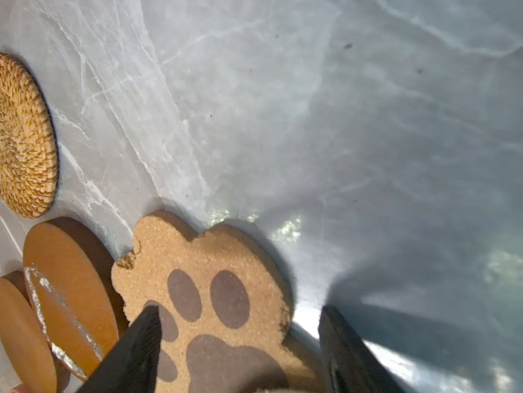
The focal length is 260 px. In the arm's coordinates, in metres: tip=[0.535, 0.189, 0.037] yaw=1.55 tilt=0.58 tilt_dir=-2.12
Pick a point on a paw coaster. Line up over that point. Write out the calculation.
Paw coaster: at (218, 288)
Spot straight below the gripper: (255, 300)
Gap right in the picture ≈ -0.018 m
Gap up in the picture ≈ 0.000 m
Picture right, in the arm's axes = (cos(yaw), sin(yaw)) = (cos(1.55), sin(1.55)) = (0.021, 1.000)
Picture up, in the arm's axes = (-sin(yaw), cos(yaw)) = (-1.000, 0.021)
Move = gap right × picture right + gap up × picture up = -0.018 × (0.021, 1.000) + 0.000 × (-1.000, 0.021) = (0.000, -0.018) m
New position = tip + move = (0.535, 0.189) + (0.000, -0.018) = (0.535, 0.171) m
Length of the move = √(0.000² + (-0.018)²) = 0.018 m
Lined up to begin with (within 0.02 m)? 0.018 < 0.02, so yes
